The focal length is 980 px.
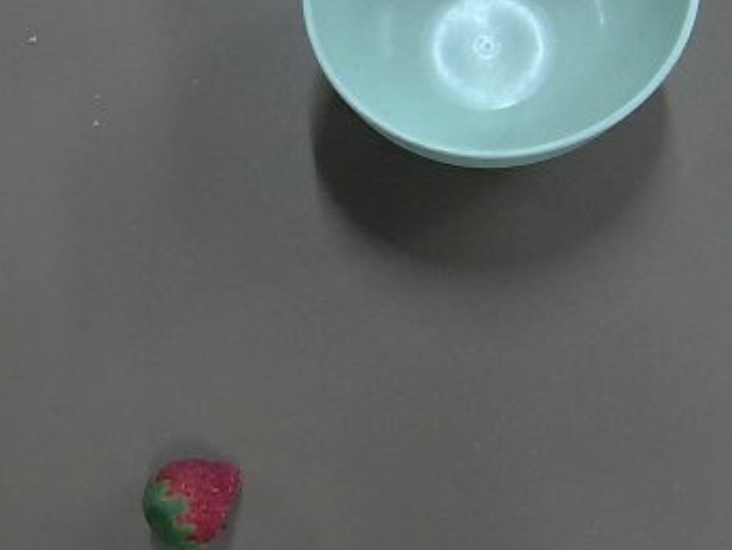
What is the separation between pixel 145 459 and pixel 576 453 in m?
0.159

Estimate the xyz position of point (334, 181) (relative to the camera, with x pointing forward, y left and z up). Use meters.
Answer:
(0.392, 0.013, 0.037)

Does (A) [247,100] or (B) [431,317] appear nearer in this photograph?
(B) [431,317]

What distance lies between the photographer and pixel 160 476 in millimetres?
346

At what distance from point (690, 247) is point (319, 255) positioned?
13.6 cm

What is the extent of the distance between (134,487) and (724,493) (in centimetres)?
21.0

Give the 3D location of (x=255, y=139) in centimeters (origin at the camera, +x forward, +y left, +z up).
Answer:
(39.9, 4.5, 5.6)

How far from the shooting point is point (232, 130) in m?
0.401

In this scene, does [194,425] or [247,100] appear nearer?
[194,425]

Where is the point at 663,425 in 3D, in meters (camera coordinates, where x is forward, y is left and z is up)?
(0.361, -0.103, -0.053)

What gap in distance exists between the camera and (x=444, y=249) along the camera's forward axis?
382 millimetres

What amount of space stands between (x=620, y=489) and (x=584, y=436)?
2.1 cm

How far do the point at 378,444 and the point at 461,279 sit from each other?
0.229 ft

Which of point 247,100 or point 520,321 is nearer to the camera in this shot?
point 520,321

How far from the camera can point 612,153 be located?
38.6cm

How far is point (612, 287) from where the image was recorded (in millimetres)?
374

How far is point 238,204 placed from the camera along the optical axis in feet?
1.290

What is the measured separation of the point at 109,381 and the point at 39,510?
0.185ft

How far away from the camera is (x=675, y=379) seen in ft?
1.196

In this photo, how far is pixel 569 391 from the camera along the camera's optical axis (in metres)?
0.366

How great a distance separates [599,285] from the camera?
374 mm
